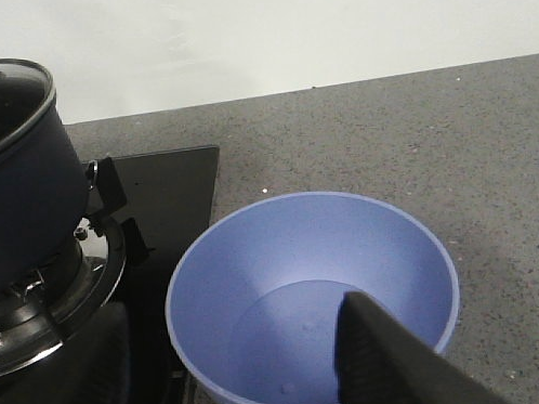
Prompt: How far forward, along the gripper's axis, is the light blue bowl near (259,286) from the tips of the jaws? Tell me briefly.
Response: 20.9 cm along the approach axis.

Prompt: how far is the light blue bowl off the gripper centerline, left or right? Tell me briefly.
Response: From here, 1.9 cm to the right.

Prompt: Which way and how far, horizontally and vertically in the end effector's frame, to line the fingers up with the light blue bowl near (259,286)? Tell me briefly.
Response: It's 1.9 cm to the right and 11.2 cm down.

